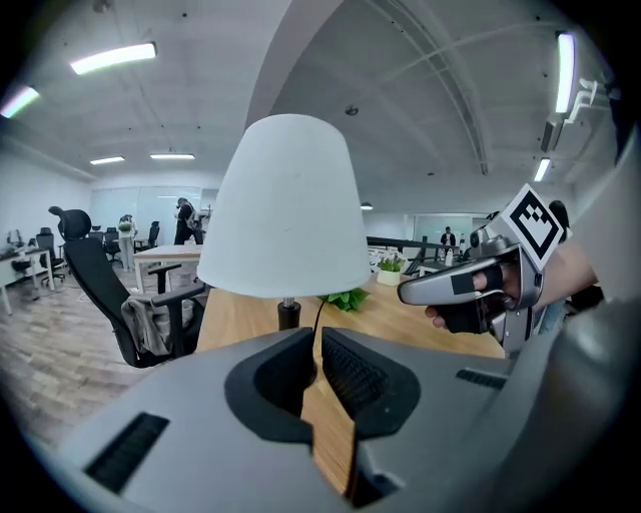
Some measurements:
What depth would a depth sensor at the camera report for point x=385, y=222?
Around 629cm

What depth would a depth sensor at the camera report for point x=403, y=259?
Around 82cm

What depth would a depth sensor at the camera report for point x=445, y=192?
Around 425cm

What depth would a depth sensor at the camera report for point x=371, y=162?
Around 427cm

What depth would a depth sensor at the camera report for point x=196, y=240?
Around 227cm

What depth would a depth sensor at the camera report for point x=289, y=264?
Around 11cm

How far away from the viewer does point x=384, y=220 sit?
Around 631cm

